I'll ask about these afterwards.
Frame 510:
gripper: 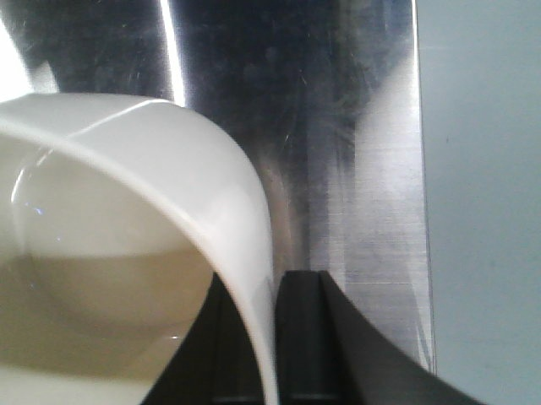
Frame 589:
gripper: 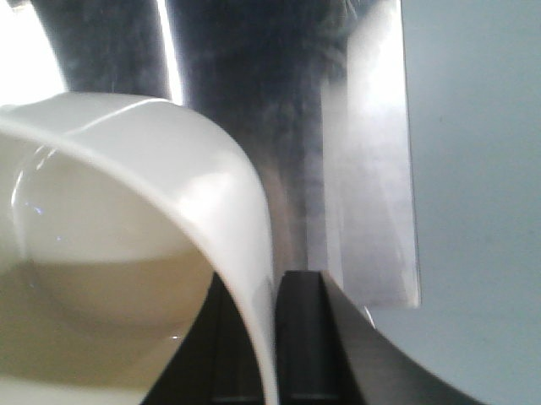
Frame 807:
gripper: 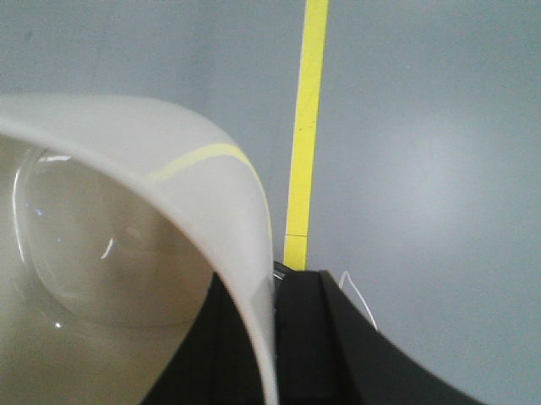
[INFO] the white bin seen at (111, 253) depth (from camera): 19.4 cm
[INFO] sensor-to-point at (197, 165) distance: 11.0 cm
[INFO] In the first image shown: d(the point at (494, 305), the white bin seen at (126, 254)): 96.6 cm
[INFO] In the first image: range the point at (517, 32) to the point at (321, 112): 88.4 cm
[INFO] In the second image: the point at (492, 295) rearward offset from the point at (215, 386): 97.0 cm
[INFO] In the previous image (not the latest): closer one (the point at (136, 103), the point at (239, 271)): the point at (239, 271)
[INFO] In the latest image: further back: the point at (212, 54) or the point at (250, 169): the point at (212, 54)
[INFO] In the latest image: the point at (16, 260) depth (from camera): 18.5 cm
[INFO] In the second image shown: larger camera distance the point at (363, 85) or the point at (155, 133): the point at (363, 85)
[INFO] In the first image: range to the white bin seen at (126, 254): 16.5 cm
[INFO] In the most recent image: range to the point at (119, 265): 19.4 cm
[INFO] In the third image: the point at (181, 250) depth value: 18.9 cm
